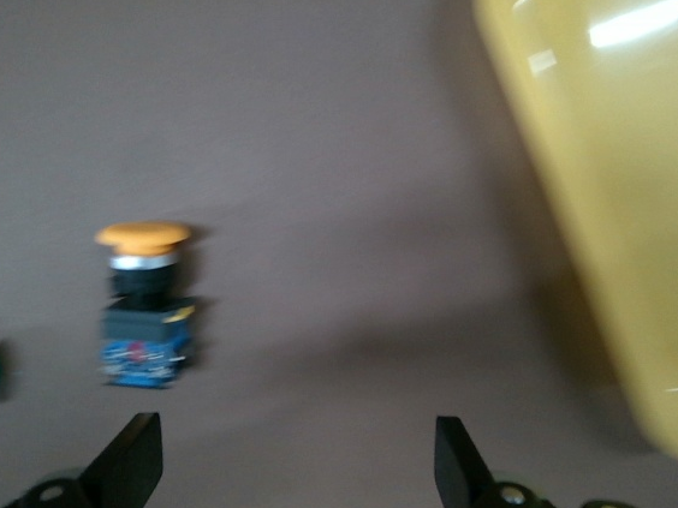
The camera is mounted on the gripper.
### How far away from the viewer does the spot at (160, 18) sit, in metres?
roughly 0.228 metres

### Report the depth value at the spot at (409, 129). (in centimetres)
roughly 23.0 centimetres

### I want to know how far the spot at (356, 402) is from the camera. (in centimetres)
roughly 24.9 centimetres

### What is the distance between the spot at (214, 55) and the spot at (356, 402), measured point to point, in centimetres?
roughly 19.3 centimetres

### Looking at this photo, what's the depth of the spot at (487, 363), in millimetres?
roughly 243 millimetres

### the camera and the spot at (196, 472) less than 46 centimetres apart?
yes

